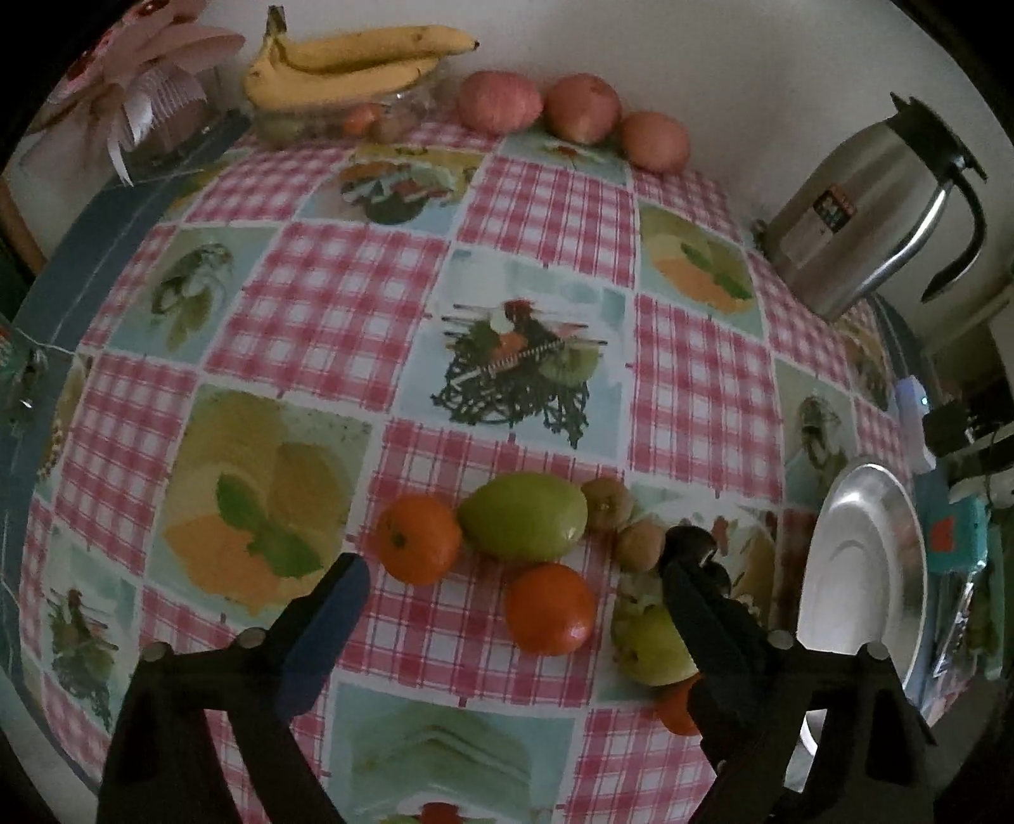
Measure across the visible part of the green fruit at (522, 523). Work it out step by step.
Actual size ~ 3.5 cm
Edges: (522, 472), (522, 561)
Size in pixels = 561 - 472 = 89 px
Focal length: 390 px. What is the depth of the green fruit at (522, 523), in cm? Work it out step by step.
Distance from the camera = focal length * actual size / size in pixels = 390 * 3.5 / 89 = 15.3 cm
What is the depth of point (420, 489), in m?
0.17
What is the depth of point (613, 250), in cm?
24.1
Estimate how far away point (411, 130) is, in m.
0.26
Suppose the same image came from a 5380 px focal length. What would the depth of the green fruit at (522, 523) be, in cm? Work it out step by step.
Distance from the camera = focal length * actual size / size in pixels = 5380 * 3.5 / 89 = 211.6 cm
